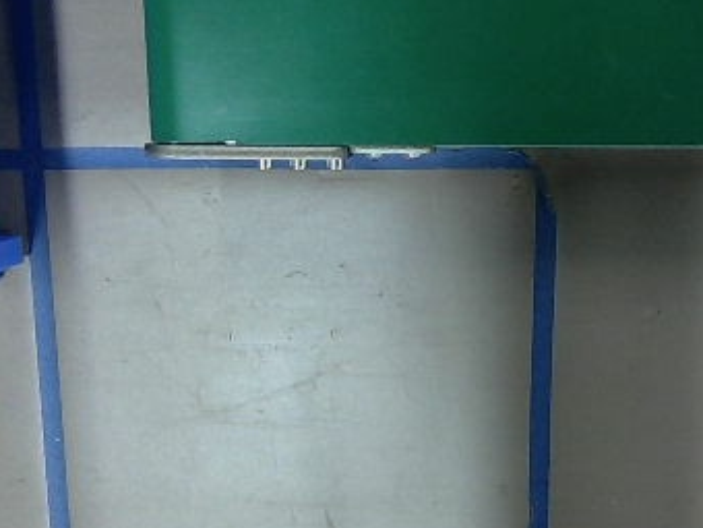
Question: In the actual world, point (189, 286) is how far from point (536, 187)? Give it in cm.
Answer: 17.1 cm

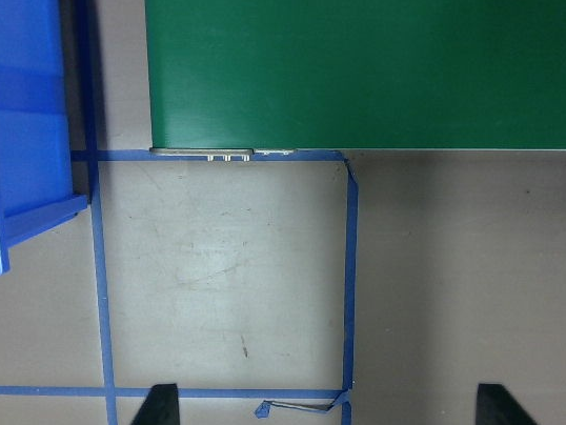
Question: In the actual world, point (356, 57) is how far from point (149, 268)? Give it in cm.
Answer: 27.1 cm

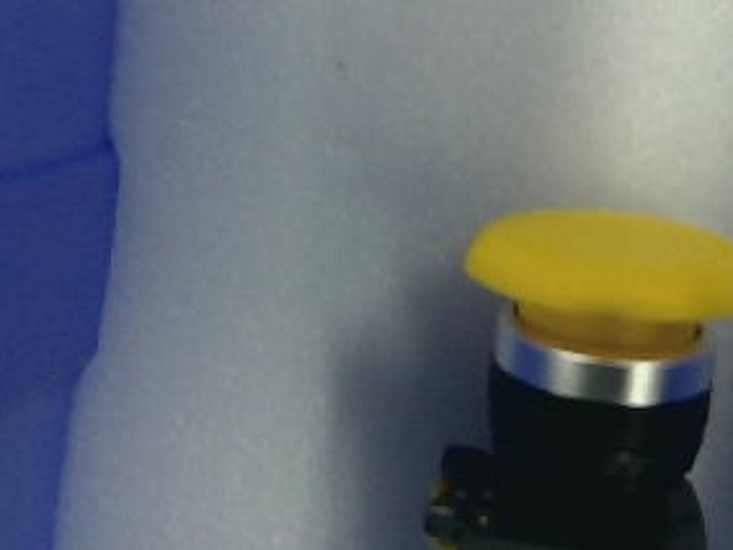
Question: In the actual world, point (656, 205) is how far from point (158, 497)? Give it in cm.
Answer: 9.0 cm

